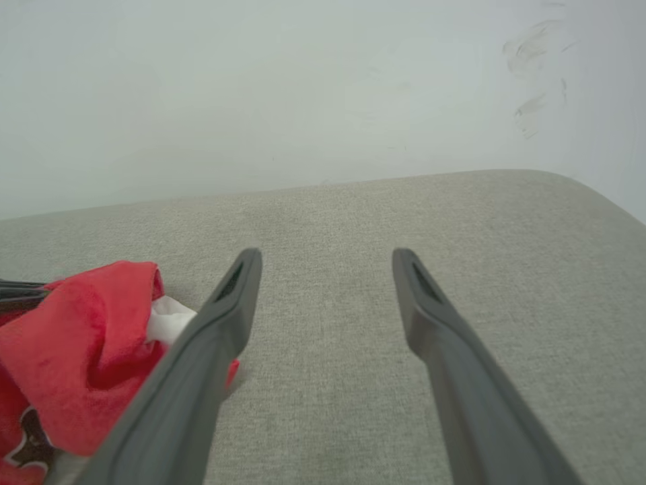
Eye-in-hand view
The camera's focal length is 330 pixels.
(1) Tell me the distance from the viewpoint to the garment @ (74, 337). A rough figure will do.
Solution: 16 cm or so.
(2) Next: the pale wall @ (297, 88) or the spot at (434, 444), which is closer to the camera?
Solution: The closer one is the spot at (434, 444).
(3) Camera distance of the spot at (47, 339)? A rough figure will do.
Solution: I'd say 15 cm.
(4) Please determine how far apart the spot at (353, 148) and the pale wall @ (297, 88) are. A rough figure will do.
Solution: I get 13 cm.
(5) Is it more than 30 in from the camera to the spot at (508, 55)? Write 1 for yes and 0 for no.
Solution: 0
